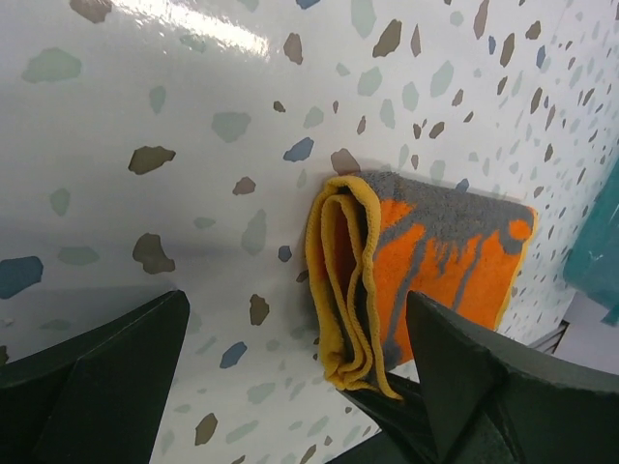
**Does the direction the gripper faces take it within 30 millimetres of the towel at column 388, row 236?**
no

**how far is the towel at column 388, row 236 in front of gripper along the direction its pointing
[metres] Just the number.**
0.052

